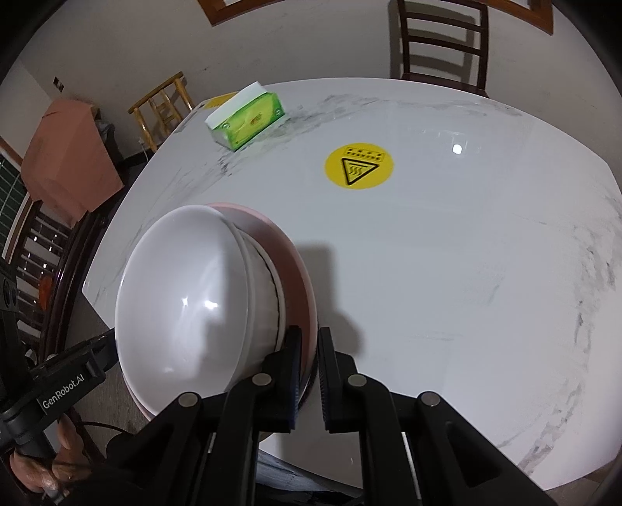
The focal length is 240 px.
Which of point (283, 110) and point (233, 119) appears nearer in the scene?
point (233, 119)

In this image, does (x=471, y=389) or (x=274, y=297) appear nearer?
(x=274, y=297)

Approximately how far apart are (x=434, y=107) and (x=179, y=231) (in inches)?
18.50

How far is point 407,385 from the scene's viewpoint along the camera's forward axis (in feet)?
0.640

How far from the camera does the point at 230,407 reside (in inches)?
2.46

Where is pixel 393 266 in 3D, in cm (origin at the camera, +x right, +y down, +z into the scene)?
(9.2, -0.3, 24.4)

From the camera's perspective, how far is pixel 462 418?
2.06 inches

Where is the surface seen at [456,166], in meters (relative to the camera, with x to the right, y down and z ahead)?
(0.213, -0.146, 0.269)

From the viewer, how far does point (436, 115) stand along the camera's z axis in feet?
1.045

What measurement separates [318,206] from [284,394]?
25.8 cm

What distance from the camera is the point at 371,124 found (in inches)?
13.39

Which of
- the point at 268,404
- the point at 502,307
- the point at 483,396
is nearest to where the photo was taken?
the point at 268,404

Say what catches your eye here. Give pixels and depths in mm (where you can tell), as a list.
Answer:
- yellow hot-surface sticker [359,165]: 309 mm
- pink plate [295,264]: 126 mm
- white bowls [182,296]: 152 mm
- dark wooden chair [443,43]

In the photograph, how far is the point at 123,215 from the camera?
1.516 ft

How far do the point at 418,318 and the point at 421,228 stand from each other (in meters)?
0.105

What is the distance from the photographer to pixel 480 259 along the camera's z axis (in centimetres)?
21.7

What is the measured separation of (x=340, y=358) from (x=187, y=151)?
57.6 centimetres

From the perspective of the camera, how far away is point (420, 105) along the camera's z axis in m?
0.338
